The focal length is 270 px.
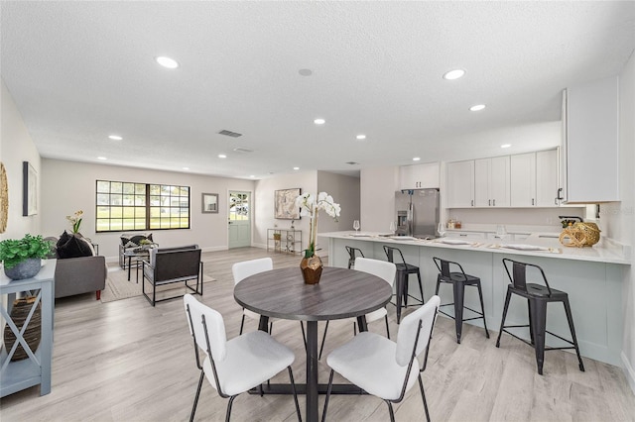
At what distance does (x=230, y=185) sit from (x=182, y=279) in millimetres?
5410

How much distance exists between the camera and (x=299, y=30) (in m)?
1.69

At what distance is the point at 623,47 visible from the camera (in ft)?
6.15

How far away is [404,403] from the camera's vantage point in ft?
5.95

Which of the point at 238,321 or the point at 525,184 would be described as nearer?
the point at 238,321

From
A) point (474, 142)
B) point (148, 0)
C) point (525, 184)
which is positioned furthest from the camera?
point (525, 184)

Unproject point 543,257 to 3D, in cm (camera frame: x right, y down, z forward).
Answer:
(218, 45, 262)

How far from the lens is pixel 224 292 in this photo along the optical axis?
13.9 ft

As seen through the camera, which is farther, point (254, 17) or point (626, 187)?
point (626, 187)

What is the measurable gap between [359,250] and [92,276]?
3.78 metres

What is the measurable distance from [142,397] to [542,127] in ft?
16.8

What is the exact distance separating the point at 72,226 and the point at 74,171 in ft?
4.19

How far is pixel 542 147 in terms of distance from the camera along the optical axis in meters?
4.64

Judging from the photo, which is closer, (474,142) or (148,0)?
(148,0)

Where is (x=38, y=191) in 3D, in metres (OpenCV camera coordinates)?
(-5.13, -0.36, 4.98)

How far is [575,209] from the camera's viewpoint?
5.07 m

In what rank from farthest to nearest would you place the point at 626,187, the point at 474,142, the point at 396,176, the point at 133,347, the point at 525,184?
1. the point at 396,176
2. the point at 525,184
3. the point at 474,142
4. the point at 133,347
5. the point at 626,187

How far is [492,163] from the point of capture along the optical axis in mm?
5586

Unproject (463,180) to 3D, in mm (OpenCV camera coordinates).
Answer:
(3235, -669, 5996)

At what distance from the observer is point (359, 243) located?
14.1ft

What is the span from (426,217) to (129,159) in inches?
263

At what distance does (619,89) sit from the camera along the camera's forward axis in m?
2.26

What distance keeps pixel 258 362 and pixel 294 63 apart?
206 cm
